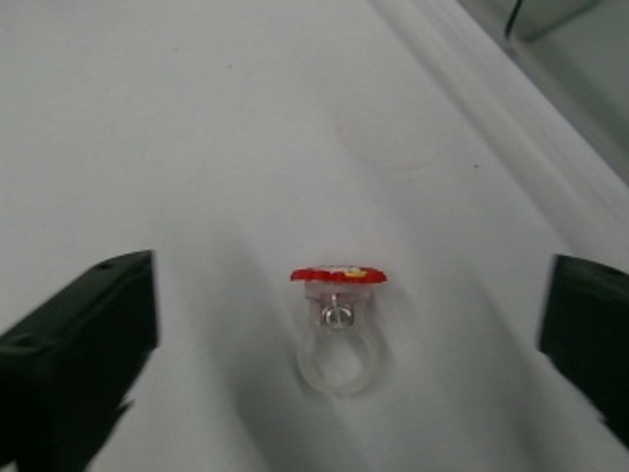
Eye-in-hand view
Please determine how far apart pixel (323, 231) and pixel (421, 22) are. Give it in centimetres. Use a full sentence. Measured point to point, pixel (323, 231) and pixel (421, 22) are 7.9 cm apart.
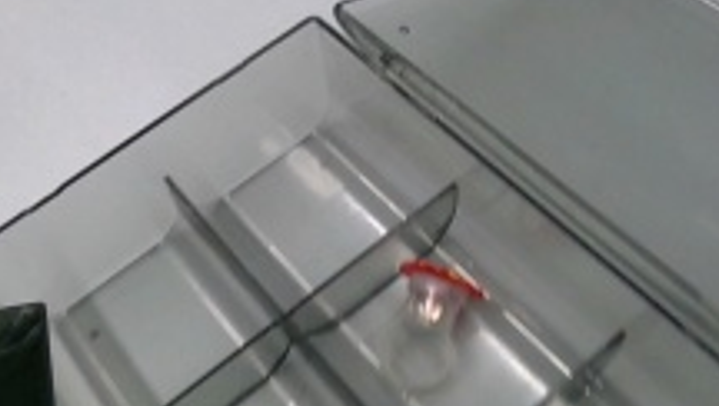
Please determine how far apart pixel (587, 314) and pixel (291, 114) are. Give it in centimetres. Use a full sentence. Measured point to point, pixel (587, 314) and pixel (291, 114) are 10.8 cm apart.
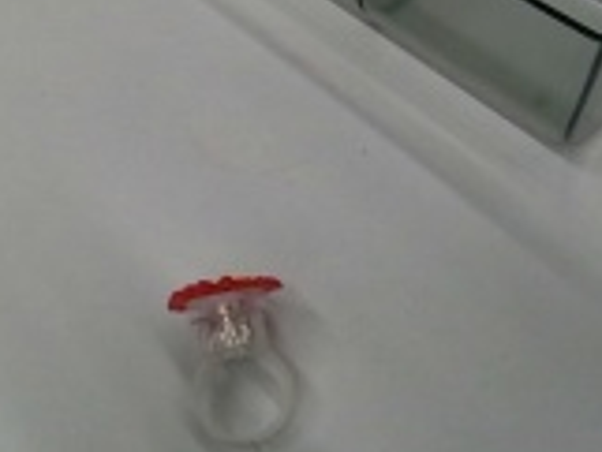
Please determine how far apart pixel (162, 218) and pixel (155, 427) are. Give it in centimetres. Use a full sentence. Measured point to point, pixel (162, 218) and pixel (155, 427) are 5.0 cm apart.
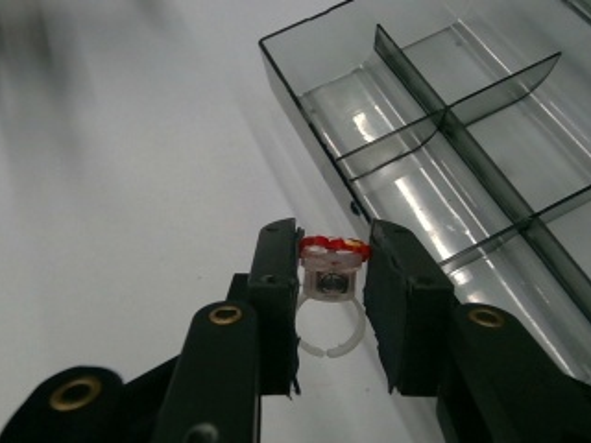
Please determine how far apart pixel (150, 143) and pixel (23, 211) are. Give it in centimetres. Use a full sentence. Measured point to point, pixel (150, 143) and pixel (23, 211) are 7.8 cm apart.
